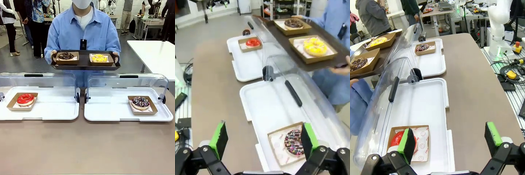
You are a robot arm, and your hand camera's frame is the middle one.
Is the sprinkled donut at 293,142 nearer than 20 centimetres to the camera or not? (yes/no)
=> no
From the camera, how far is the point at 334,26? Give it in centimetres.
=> Looks like 51.3 centimetres.
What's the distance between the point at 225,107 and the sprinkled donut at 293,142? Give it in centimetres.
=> Just about 32.2 centimetres.
